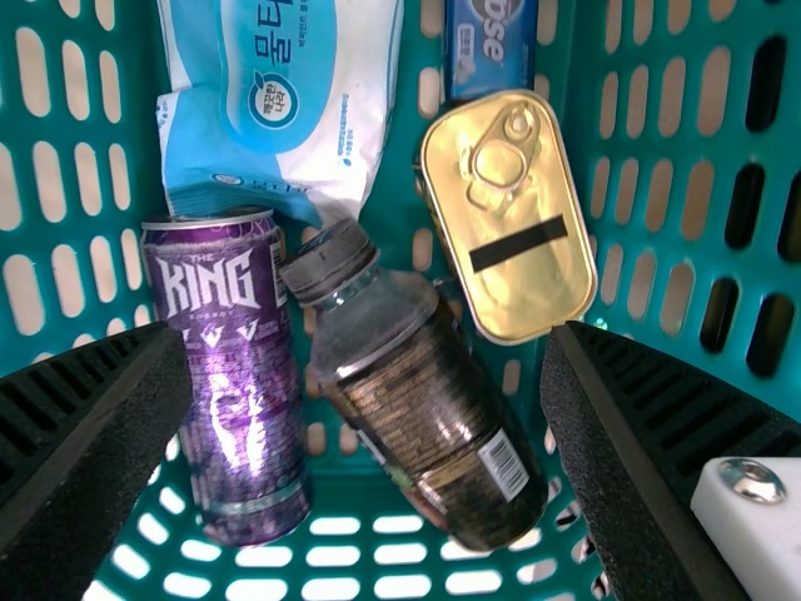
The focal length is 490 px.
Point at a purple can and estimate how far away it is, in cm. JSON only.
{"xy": [237, 376], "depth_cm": 20.2}
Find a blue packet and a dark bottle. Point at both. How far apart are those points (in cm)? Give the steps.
Blue packet: at (488, 44), depth ≈ 20.3 cm
Dark bottle: at (419, 415), depth ≈ 19.6 cm
Difference in the image plane ≈ 15.5 cm
Depth difference = 20.3 - 19.6 = 0.7 cm
Total distance = √(difference in the image plane² + depth difference²) = √(15.5² + 0.7²) = 15.5 cm
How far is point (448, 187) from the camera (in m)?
0.193
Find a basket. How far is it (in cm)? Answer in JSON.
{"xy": [676, 75], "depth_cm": 16.6}
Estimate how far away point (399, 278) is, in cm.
21.0
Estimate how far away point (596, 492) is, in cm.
8.7
